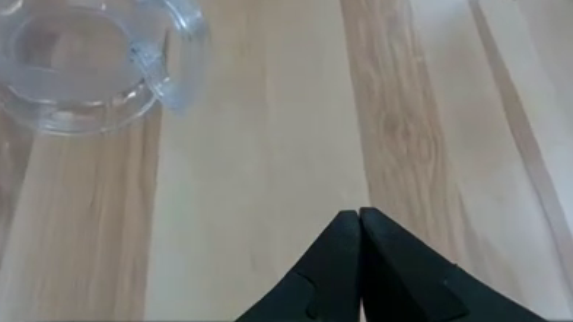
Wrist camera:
Does point x=511, y=251 appear deeper in the image than point x=483, y=26? (Y/N)
=> N
Find the depth of point x=363, y=69.
=> roughly 239mm
Point x=474, y=22 farther than point x=235, y=0 by?
=> roughly 50mm
How far away does point x=56, y=171 sit from the point where this was shot?
=> roughly 171mm
I need to know if point x=492, y=293 is closer than 50mm to the camera. (Y/N)
=> N
